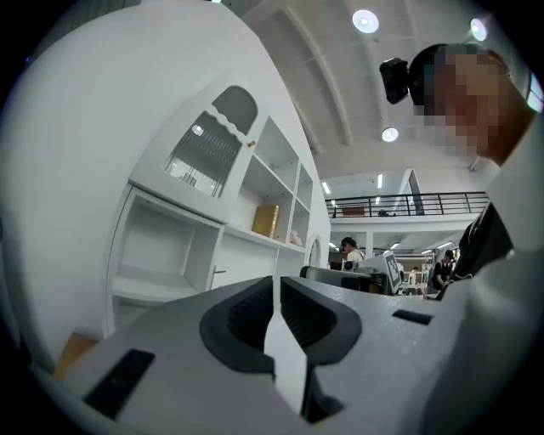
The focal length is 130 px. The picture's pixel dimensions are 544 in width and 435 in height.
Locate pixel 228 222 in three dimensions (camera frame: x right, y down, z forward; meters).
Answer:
(-0.148, 0.022, 0.396)

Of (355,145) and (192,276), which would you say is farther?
(355,145)

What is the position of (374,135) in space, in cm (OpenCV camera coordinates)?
(377.9, -302.6, 365.2)

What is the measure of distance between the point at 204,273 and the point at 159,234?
0.256 meters

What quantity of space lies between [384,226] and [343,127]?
386.3cm

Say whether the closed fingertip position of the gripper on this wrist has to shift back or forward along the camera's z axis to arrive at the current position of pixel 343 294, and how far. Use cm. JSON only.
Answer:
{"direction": "back", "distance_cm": 4.4}

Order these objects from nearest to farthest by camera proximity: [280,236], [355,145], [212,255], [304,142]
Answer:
1. [212,255]
2. [280,236]
3. [304,142]
4. [355,145]

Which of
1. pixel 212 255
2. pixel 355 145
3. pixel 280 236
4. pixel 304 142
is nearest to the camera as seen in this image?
pixel 212 255

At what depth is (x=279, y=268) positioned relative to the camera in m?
0.979

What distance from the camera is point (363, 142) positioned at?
168.84 inches

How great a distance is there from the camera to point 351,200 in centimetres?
444.7

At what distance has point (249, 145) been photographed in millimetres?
472

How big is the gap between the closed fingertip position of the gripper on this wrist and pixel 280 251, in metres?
0.948

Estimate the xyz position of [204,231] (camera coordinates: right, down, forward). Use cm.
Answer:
(-26.6, 6.2, 44.9)

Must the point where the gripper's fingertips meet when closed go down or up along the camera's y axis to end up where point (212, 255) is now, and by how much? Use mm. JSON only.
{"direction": "down", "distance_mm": 72}

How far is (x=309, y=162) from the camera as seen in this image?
5.793 ft

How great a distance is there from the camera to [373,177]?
4655 mm

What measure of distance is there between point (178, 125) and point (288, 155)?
2.394 feet

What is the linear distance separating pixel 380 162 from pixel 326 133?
2.451 meters

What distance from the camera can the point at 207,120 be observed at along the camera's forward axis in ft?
1.173

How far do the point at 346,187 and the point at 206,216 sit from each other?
257.49 inches

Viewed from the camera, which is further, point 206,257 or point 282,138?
point 282,138

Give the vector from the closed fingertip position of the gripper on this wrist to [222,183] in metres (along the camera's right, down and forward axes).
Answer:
(-0.175, -0.153, 0.276)

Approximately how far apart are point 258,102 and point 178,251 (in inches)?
31.37

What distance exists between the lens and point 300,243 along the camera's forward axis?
824 millimetres

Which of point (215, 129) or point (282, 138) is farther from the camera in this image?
point (282, 138)

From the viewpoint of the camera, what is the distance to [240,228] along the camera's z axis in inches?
18.09
